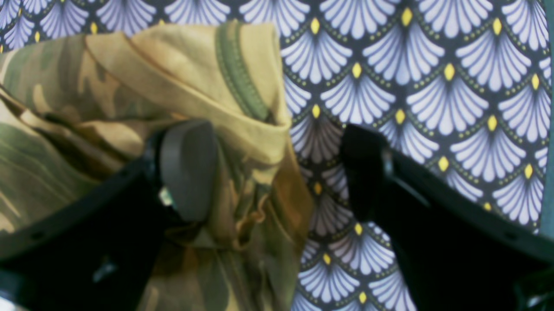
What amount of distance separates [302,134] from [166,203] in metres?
0.071

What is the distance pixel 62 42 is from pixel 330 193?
14.6cm

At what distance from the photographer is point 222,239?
0.322 ft

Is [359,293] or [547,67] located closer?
[547,67]

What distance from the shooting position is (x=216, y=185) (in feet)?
0.300

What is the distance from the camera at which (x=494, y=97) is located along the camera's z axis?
10.1 centimetres

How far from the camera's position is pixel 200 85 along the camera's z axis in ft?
0.339

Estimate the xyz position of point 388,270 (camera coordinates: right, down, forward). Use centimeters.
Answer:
(5.9, 6.0, 12.5)

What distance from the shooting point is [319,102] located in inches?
4.52

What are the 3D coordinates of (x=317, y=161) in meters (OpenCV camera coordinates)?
(0.020, 0.003, 0.120)

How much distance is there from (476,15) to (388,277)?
0.422ft

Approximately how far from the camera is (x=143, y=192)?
70 millimetres

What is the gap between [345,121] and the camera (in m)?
0.114

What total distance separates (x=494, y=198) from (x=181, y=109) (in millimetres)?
151

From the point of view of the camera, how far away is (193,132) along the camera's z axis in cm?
7.5

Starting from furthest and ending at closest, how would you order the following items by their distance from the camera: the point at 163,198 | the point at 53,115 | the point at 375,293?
the point at 375,293
the point at 53,115
the point at 163,198

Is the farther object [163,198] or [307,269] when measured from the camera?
[307,269]
